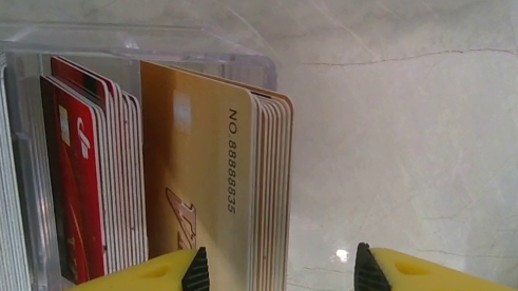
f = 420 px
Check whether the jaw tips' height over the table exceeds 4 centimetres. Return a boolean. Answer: true
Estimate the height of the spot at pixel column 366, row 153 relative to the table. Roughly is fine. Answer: 0 centimetres
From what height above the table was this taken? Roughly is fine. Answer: 16 centimetres
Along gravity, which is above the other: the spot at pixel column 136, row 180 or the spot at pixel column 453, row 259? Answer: the spot at pixel column 136, row 180
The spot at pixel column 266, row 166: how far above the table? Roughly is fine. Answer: 8 centimetres
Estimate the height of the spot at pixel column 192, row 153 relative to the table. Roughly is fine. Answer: 6 centimetres
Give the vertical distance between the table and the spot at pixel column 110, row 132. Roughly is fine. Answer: 6 centimetres
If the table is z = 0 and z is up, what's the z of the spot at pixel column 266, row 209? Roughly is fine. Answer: 8 centimetres
